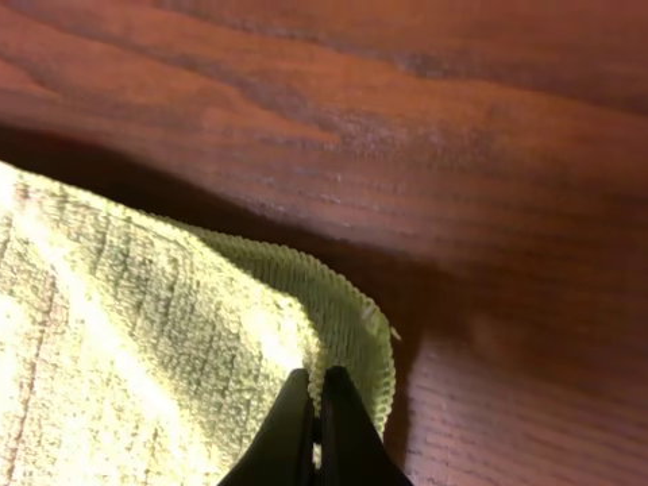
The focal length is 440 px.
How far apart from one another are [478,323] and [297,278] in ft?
0.154

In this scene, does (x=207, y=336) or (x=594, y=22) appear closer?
(x=594, y=22)

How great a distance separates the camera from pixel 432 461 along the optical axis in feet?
0.378

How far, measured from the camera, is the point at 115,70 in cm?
13.6

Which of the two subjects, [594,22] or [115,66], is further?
[115,66]

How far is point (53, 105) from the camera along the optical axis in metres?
0.145

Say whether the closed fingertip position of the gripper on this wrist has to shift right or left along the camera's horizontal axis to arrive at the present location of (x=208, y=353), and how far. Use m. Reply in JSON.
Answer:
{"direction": "left", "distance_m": 0.030}

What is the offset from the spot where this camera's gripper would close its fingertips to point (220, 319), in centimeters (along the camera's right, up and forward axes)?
(-2.6, 1.3, 2.6)

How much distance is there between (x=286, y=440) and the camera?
66 millimetres

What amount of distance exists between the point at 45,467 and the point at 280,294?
0.105 m

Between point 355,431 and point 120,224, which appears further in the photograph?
point 120,224

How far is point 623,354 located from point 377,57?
0.091 m

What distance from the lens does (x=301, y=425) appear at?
71 millimetres

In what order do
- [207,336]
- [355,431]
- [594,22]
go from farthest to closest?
[207,336] > [594,22] > [355,431]

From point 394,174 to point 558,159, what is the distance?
3.7 cm

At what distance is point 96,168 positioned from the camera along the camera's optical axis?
5.56 inches

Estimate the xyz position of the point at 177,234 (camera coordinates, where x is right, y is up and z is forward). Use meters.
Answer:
(-0.042, 0.003, 0.124)

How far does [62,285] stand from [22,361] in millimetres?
31

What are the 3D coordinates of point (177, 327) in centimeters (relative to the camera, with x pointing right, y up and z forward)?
(-4.2, -2.4, 12.5)

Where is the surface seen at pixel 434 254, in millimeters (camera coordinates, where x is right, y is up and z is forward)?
(28, -3, 111)

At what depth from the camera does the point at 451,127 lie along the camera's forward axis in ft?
0.351

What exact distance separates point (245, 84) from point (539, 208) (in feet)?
0.274

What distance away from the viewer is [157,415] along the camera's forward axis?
128mm

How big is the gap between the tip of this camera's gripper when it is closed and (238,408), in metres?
0.035

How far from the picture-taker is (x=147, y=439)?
5.11 inches

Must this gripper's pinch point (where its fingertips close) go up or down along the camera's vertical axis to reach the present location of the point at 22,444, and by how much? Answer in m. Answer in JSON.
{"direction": "down", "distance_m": 0.033}

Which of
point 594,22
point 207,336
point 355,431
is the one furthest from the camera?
point 207,336
